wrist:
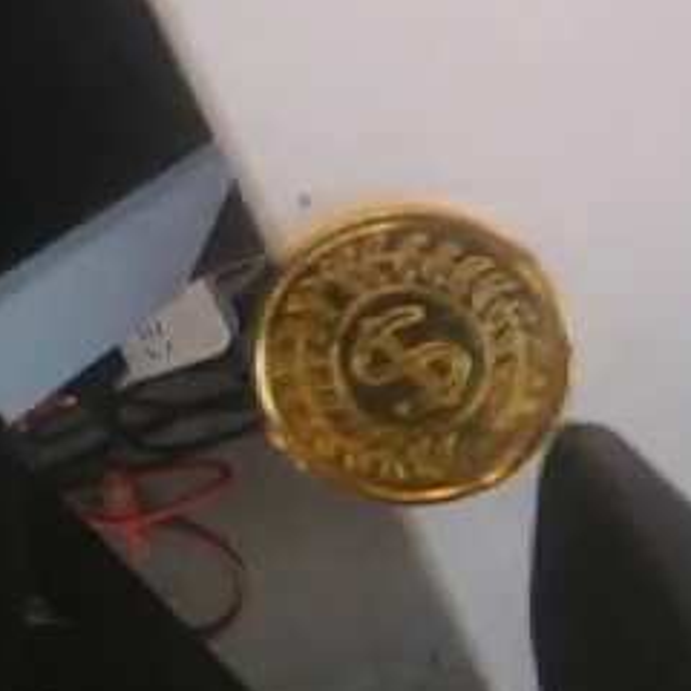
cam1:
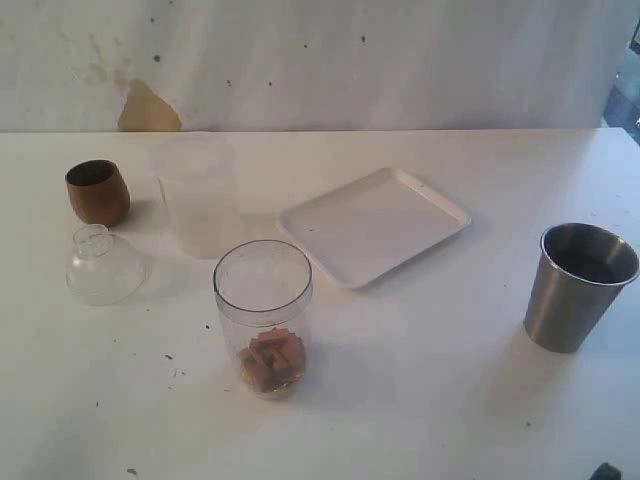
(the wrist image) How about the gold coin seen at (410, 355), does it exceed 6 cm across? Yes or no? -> no
